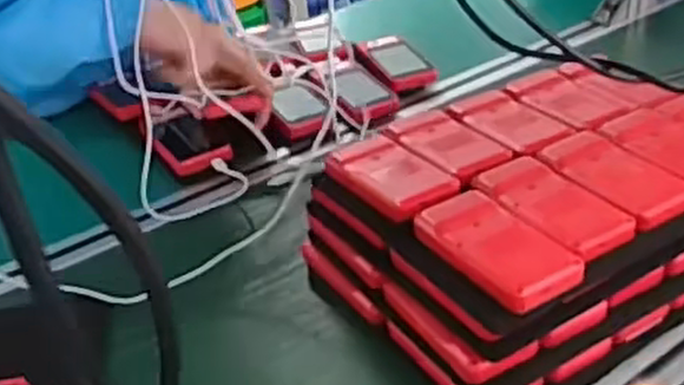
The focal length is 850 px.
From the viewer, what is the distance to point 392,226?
2.158 feet

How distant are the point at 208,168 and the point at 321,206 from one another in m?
0.213

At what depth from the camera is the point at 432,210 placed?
0.633 m

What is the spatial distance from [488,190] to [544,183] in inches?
1.78

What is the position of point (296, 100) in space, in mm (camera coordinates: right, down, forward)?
(-51, -103, 963)

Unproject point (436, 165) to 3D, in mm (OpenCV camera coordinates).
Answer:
(78, -22, 695)

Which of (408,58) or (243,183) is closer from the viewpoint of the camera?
(243,183)

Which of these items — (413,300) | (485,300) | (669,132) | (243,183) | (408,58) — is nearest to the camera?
(485,300)

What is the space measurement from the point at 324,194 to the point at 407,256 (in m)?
0.121

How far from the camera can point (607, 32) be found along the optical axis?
1184 mm

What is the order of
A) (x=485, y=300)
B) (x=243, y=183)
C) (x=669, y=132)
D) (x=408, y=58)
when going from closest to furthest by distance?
(x=485, y=300) → (x=669, y=132) → (x=243, y=183) → (x=408, y=58)

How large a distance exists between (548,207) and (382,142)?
173 mm

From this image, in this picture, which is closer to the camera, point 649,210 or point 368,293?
point 649,210

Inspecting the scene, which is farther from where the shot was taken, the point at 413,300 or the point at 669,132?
the point at 669,132

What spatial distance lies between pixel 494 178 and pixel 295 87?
1.172 feet

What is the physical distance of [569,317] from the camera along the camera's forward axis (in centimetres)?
60.8

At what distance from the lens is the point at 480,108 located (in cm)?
78.4

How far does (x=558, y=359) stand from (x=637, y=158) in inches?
7.11

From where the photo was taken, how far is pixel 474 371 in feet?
1.894

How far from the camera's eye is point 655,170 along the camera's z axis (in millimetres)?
661

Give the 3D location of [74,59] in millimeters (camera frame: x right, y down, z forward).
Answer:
(-232, -116, 751)

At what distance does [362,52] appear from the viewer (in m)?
1.048

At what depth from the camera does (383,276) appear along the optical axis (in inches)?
26.09
